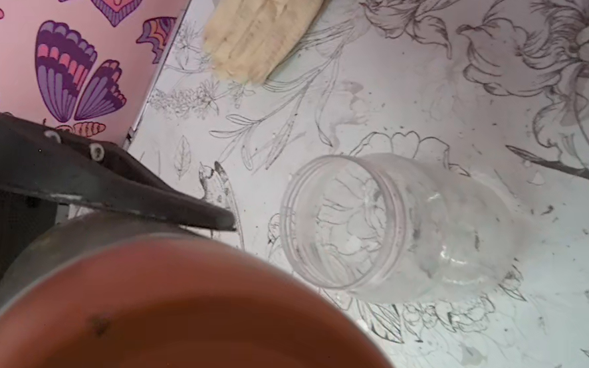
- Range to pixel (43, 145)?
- Around 11.5 centimetres.
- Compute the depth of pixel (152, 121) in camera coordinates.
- About 57.8 centimetres.
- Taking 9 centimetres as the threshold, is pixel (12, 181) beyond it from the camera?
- Yep
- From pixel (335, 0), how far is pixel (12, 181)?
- They're about 34.9 centimetres apart.
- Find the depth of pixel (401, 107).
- About 36.5 centimetres from the camera.
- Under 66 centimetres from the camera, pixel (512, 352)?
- Yep
